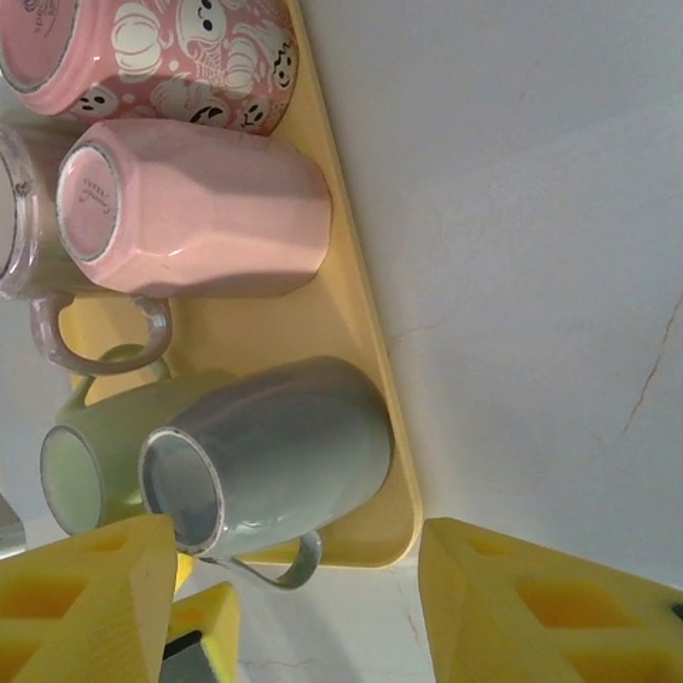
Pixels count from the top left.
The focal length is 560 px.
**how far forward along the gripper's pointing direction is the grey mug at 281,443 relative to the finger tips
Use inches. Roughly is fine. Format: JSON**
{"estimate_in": 5}

